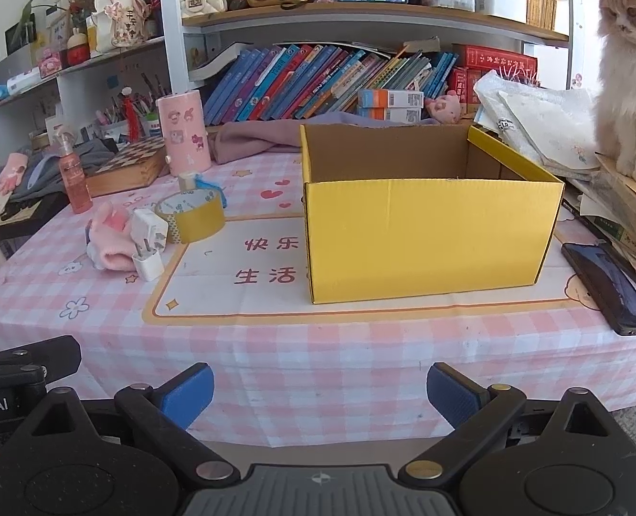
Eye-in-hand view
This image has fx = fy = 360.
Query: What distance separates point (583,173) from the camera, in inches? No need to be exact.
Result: 18 inches
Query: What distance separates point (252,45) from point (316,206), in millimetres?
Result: 792 millimetres
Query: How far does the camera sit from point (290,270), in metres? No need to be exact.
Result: 0.37 metres
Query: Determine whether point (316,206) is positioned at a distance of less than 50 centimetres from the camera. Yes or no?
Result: Yes
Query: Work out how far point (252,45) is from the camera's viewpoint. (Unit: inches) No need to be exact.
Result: 33 inches
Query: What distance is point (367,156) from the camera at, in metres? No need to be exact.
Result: 0.46 metres
